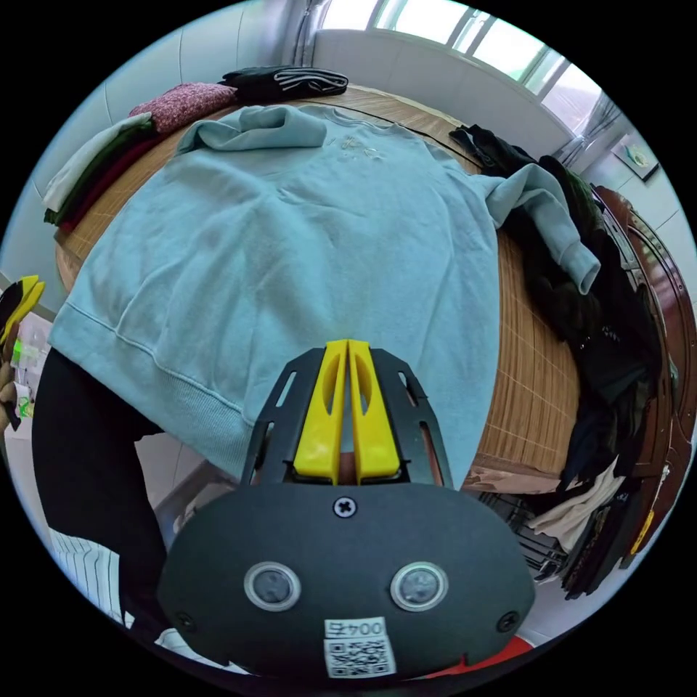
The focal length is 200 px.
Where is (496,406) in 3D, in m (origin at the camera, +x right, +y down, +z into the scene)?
(0.208, 0.074, 0.237)

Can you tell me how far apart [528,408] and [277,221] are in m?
0.471

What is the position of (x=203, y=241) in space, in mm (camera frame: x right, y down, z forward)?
(-178, -137, 187)

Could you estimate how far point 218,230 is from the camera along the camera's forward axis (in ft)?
0.629

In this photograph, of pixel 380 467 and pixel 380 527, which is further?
pixel 380 467

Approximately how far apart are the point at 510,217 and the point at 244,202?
0.546 m

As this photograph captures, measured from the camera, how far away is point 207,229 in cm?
19.1

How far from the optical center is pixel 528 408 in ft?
0.829

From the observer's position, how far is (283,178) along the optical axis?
0.240m

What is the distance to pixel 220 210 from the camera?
0.663 feet

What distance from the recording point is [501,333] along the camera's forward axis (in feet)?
0.859

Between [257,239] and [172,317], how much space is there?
131mm

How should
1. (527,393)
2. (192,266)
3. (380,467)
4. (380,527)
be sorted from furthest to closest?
1. (527,393)
2. (192,266)
3. (380,467)
4. (380,527)

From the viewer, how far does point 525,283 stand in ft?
1.020

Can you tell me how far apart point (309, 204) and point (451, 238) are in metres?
0.226

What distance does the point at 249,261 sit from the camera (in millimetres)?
197

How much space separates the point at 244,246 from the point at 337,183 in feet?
0.620

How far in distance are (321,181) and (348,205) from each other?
7.2 cm

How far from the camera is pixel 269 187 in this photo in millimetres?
228

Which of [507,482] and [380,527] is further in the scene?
[507,482]

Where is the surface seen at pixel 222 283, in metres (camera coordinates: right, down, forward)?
(-0.136, -0.076, 0.185)

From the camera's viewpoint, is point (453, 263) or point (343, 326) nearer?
point (343, 326)

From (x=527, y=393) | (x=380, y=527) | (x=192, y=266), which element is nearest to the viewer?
(x=380, y=527)
